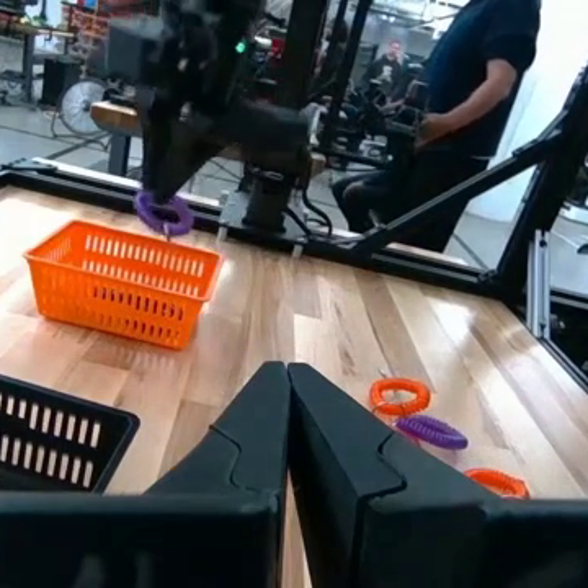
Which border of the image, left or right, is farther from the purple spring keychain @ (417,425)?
Left
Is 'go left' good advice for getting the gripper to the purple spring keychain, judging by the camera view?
No
